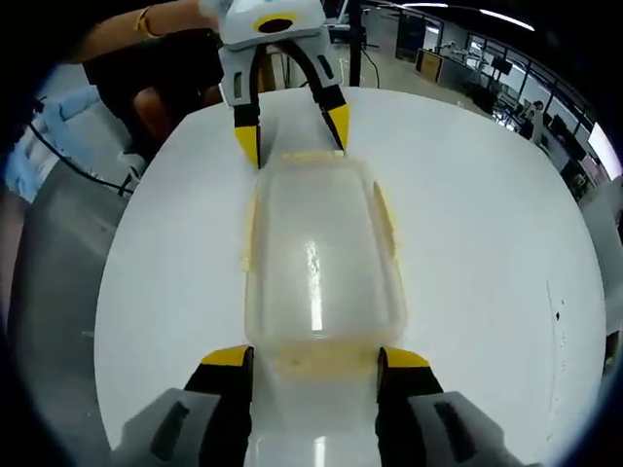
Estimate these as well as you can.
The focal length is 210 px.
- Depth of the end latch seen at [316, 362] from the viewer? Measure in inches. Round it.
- 5 inches
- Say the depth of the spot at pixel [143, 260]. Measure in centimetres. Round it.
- 16 centimetres
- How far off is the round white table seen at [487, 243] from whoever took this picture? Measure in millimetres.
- 152 millimetres
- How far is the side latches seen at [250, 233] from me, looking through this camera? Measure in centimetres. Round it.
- 16 centimetres
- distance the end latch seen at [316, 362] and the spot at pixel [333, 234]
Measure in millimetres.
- 96 millimetres
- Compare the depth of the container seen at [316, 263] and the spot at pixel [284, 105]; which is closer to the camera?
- The container seen at [316, 263]
